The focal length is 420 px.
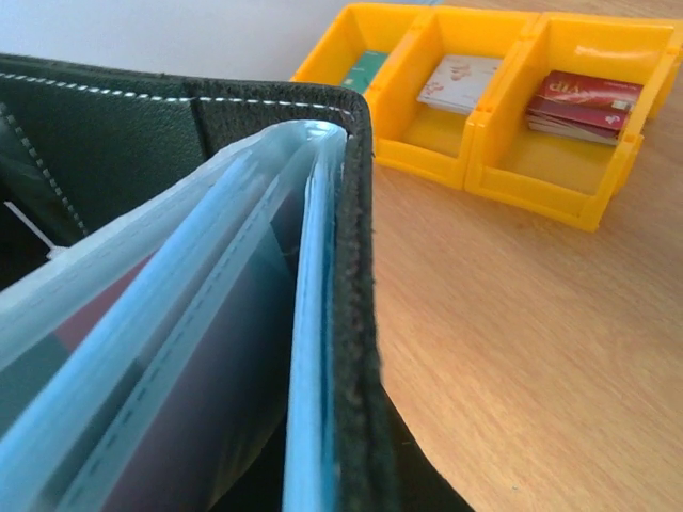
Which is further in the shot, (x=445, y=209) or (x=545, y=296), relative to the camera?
(x=445, y=209)

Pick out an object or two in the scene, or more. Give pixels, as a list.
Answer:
- sleeved credit card (94, 318)

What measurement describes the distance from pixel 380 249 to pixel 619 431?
0.253 meters

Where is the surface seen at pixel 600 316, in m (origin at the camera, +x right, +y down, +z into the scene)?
(0.213, 0.052, 0.338)

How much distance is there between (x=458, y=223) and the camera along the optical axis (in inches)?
16.62

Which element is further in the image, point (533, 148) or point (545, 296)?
point (533, 148)

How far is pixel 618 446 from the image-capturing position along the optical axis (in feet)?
0.982

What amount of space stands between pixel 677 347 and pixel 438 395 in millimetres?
183

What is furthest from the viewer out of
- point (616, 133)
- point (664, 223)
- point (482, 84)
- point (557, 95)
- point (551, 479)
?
point (482, 84)

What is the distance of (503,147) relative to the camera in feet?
1.364

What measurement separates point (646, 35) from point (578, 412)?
0.316 meters

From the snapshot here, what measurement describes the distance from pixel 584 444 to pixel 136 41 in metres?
0.572

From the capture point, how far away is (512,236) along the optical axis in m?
0.395

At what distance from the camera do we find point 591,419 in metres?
0.312

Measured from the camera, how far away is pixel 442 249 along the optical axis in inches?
16.44

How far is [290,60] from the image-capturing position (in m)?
0.579

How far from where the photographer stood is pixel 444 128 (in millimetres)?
475

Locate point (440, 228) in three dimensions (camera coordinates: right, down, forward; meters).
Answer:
(0.103, -0.025, 0.428)
